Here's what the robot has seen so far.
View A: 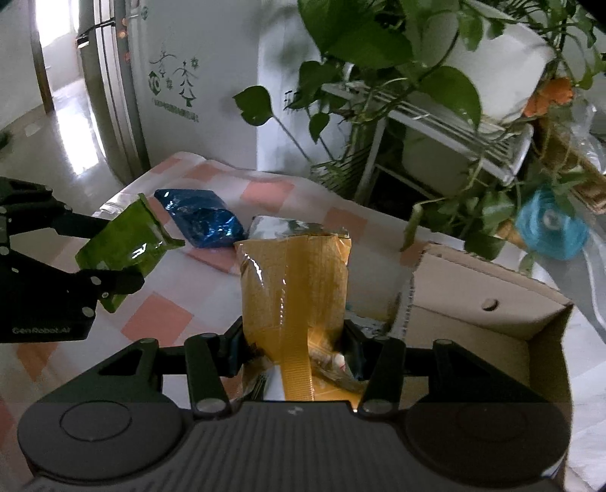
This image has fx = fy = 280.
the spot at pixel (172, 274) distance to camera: 27.5 cm.
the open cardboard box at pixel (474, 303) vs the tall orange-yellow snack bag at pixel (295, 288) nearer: The tall orange-yellow snack bag.
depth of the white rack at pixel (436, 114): 26.1 cm.
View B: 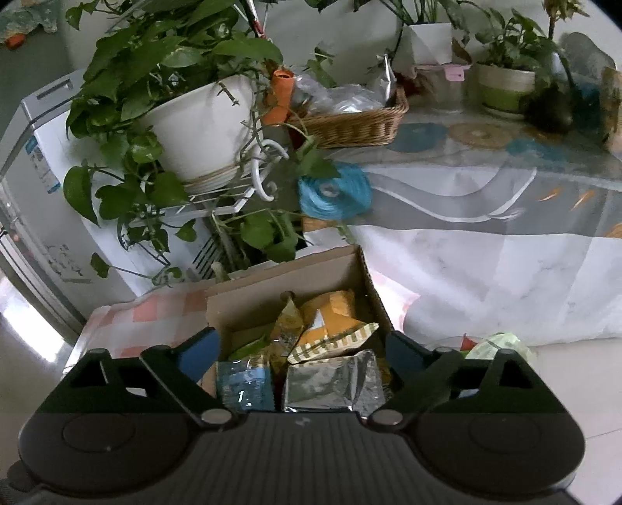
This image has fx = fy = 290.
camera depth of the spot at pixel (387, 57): 37.0 cm.
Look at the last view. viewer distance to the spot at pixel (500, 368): 6.8 cm.
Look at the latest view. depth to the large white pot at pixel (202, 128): 33.3 cm.
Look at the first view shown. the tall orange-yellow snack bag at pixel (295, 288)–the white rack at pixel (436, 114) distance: 28.0 cm.
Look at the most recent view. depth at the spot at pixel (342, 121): 38.4 cm.
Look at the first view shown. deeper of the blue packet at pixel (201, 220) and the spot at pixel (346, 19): The blue packet at pixel (201, 220).
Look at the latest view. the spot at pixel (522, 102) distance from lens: 35.8 cm.
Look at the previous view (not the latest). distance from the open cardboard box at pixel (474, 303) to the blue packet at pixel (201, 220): 28.0 cm.
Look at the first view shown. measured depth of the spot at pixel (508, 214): 22.8 cm.
